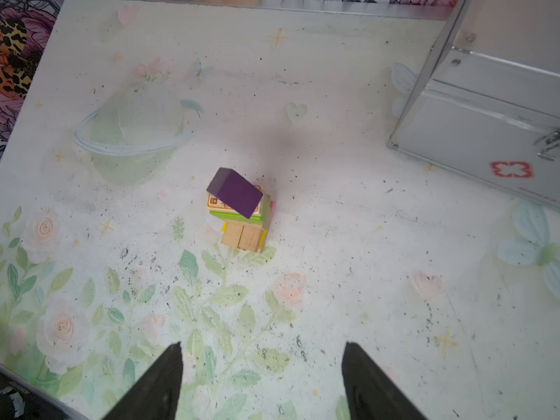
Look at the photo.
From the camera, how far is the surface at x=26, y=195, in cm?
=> 43.1 centimetres, roughly.
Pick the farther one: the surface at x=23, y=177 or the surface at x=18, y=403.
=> The surface at x=23, y=177, it's more distant.
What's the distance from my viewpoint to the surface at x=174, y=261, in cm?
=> The depth is 36.4 centimetres.
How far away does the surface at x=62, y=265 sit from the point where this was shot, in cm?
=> Estimated at 39.1 centimetres.
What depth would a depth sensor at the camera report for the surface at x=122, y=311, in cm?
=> I'd estimate 36.0 centimetres.
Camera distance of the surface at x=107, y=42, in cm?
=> Approximately 47.6 centimetres.
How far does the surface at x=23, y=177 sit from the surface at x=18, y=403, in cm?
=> Just about 38.0 centimetres.
